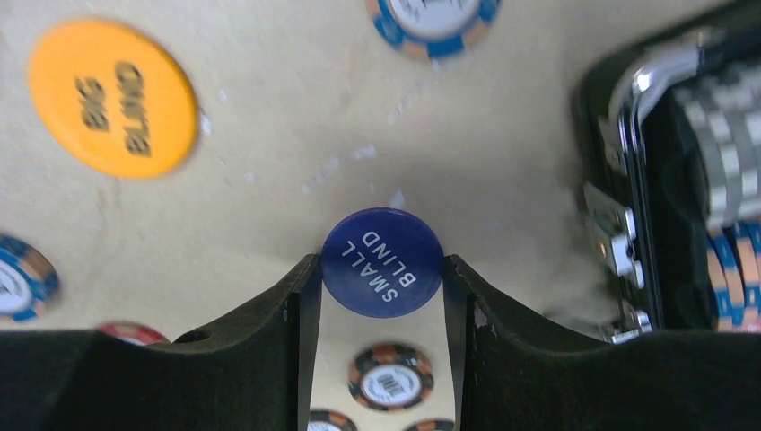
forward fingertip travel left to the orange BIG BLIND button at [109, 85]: 2.4 cm
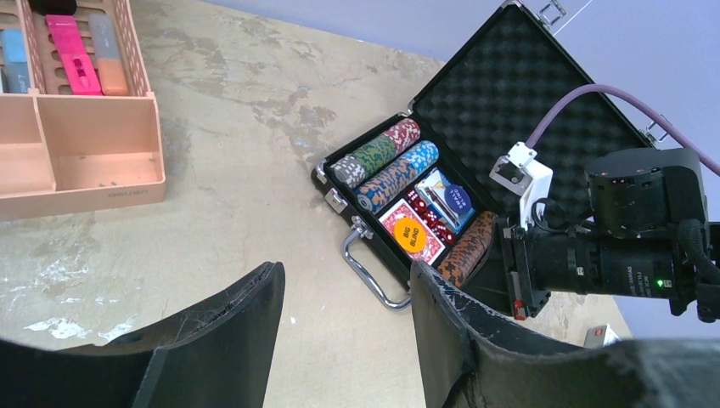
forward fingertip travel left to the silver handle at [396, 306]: 12.8 cm
